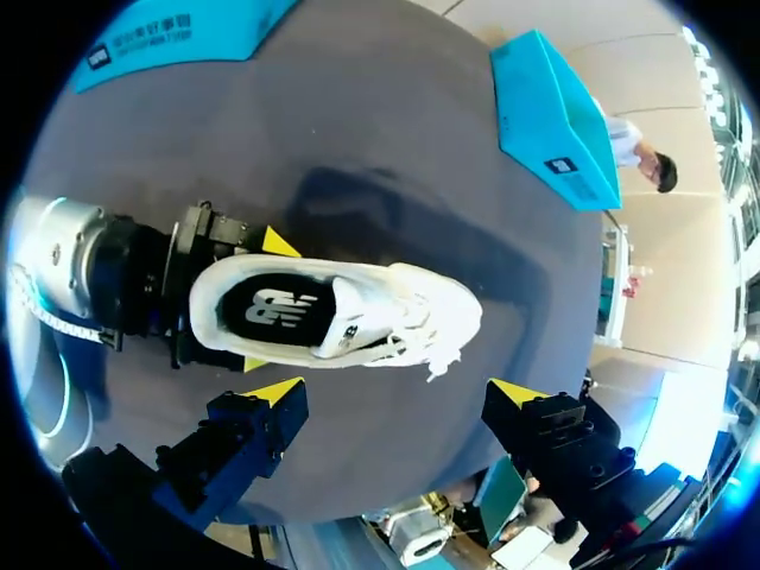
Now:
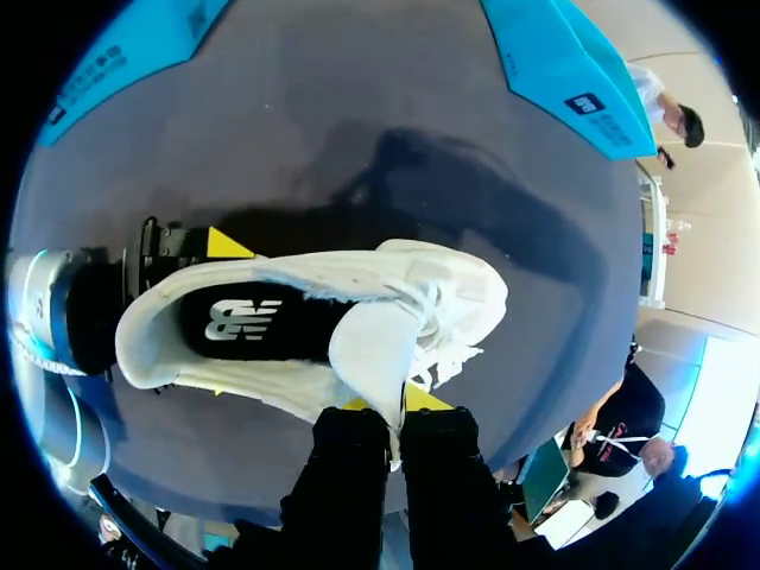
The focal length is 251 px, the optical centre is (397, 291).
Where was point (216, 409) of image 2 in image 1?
[215, 395]
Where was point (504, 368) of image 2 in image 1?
[469, 383]
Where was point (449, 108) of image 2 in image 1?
[450, 161]
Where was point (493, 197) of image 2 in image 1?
[473, 239]
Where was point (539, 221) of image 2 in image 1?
[508, 262]
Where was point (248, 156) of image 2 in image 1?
[288, 170]
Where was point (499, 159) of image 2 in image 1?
[482, 208]
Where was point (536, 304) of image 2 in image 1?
[499, 330]
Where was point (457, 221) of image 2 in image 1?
[444, 255]
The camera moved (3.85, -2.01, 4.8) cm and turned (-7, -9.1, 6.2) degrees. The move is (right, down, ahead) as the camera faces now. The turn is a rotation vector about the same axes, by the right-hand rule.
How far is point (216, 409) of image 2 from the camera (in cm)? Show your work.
Same point in image 1: (215, 395)
Lens distortion: too large to triangulate
Depth ≈ 18.5 cm
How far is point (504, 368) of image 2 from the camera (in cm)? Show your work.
Same point in image 1: (469, 383)
Lens distortion: too large to triangulate
Depth ≈ 30.3 cm
